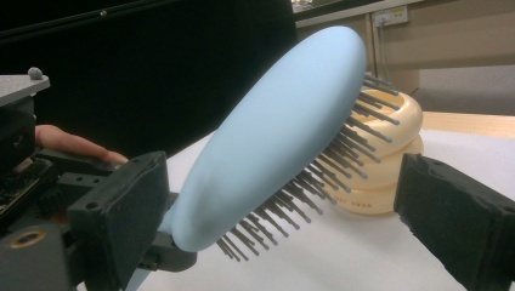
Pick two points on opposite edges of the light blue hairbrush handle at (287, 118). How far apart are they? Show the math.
Actual span ≈ 10.3 cm
Edges: (175, 241), (360, 39)
Apparent span = √((360 - 175)² + (241 - 39)²) = 274 px
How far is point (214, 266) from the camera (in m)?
0.265
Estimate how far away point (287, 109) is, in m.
0.082
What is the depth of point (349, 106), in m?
0.075
